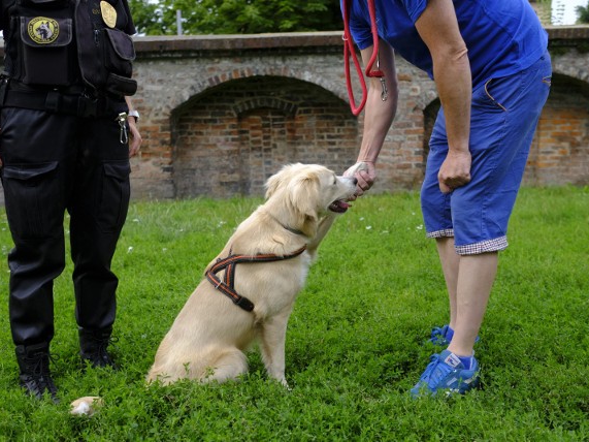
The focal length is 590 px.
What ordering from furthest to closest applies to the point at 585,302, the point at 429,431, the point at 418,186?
the point at 418,186 > the point at 585,302 > the point at 429,431

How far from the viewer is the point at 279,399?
9.25 feet

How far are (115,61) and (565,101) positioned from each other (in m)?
9.78

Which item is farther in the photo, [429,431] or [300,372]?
[300,372]

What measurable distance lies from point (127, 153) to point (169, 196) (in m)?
7.45

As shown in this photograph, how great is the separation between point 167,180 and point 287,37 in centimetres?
328

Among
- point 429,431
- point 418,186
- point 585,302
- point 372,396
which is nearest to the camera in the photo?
point 429,431

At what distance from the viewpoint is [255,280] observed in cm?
310

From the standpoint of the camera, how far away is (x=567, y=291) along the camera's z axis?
14.0 ft

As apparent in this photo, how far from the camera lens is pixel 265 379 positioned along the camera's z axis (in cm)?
317

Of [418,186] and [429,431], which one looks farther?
[418,186]

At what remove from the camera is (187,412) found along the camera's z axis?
2690 mm

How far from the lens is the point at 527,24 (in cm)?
281

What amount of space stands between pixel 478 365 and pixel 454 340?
23cm

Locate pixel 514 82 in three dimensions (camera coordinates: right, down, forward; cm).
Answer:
(102, -64, 273)

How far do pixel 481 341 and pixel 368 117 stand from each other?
4.93 ft

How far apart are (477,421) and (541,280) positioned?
2354 millimetres

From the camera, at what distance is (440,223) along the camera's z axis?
3.38 m

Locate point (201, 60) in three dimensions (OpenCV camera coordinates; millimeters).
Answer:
(-1624, -2805, 10232)

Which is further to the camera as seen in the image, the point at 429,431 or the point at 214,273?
the point at 214,273

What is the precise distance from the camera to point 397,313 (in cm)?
406

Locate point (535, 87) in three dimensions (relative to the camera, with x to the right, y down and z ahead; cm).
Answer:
(114, -63, 277)

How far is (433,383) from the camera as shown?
2.88m
